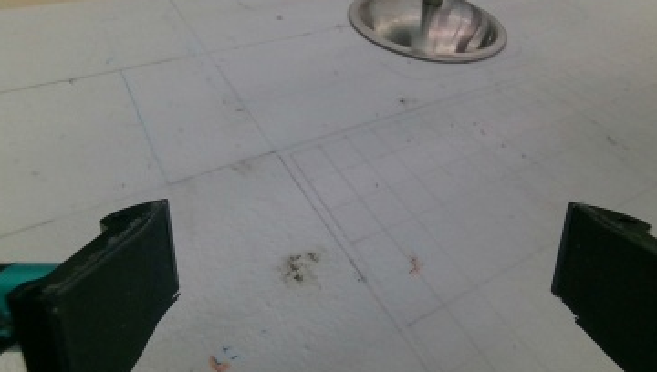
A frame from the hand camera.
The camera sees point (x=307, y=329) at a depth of 16.0 centimeters.
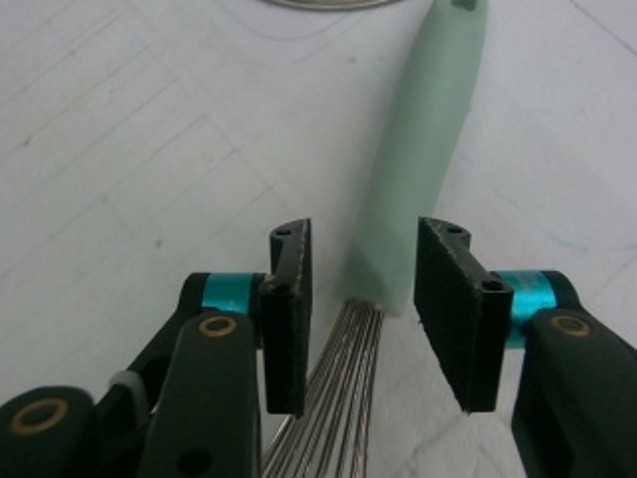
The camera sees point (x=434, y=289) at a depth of 9.3 centimeters.
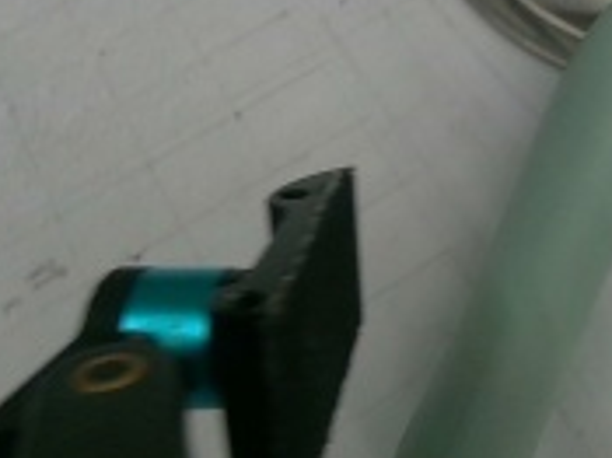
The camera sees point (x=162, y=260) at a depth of 17.9 centimeters.
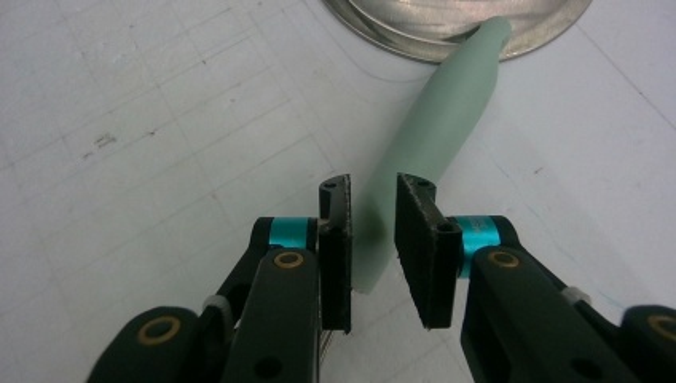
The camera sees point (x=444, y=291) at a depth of 7.8 centimeters.
